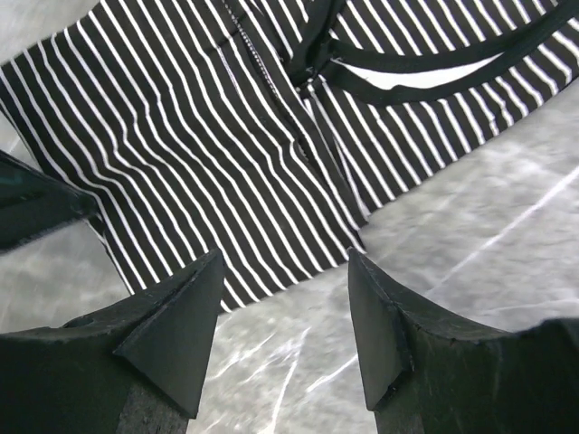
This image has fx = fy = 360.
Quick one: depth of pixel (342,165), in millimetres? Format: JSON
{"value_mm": 239}
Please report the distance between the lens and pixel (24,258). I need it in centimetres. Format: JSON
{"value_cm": 27}
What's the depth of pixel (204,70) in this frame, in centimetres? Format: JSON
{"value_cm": 24}
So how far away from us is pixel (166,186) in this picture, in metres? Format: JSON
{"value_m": 0.25}
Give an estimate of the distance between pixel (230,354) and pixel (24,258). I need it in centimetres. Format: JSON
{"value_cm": 17}
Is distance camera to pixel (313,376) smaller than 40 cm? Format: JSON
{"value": true}
